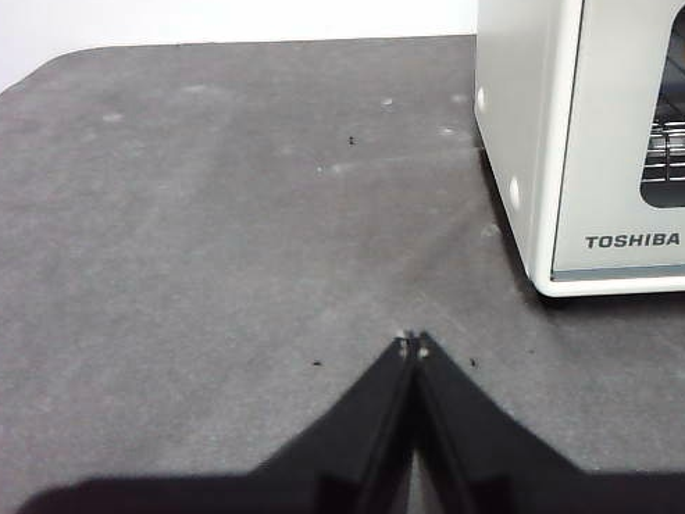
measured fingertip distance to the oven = 0.16 metres
